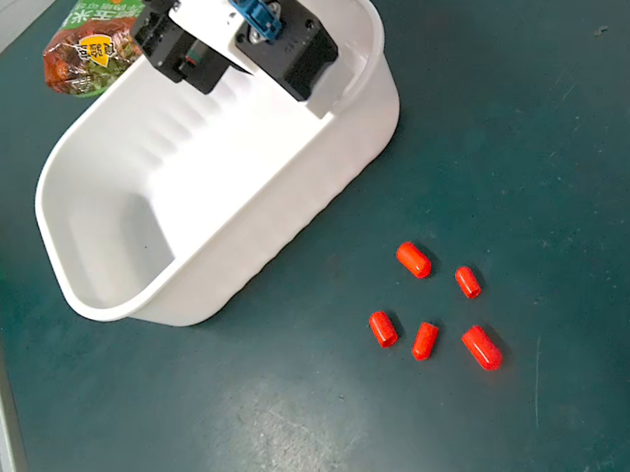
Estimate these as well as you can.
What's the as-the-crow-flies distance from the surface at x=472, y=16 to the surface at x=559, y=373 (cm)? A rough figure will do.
26cm
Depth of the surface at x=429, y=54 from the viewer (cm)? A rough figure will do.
36cm
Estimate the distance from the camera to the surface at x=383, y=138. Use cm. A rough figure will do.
33cm
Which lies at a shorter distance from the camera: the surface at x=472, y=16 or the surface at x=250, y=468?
The surface at x=250, y=468
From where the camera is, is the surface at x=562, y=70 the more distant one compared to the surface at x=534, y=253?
Yes
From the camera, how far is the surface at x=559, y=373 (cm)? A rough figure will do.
22cm
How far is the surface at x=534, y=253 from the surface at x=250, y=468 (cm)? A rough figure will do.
21cm
